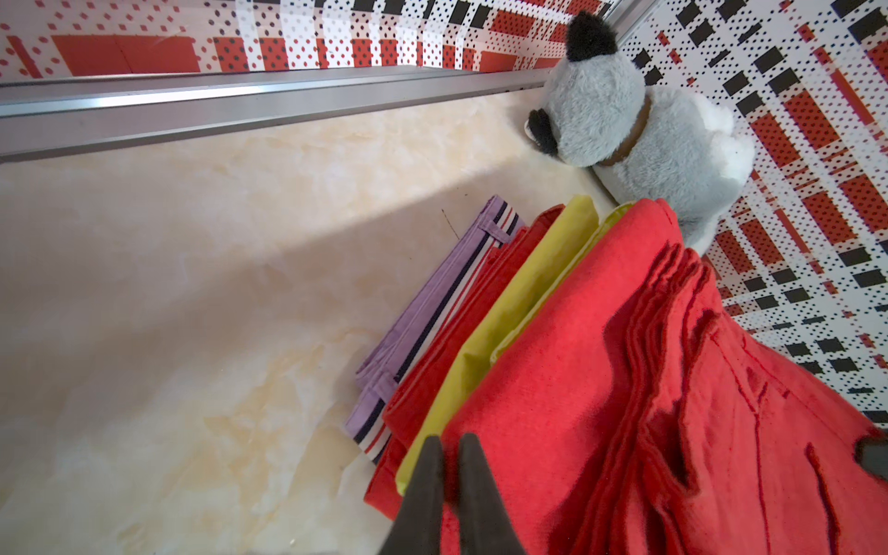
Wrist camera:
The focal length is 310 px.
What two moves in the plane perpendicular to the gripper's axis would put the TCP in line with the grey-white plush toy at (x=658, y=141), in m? right 0.22m, then up 0.06m
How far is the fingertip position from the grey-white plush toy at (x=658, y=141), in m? 0.36m
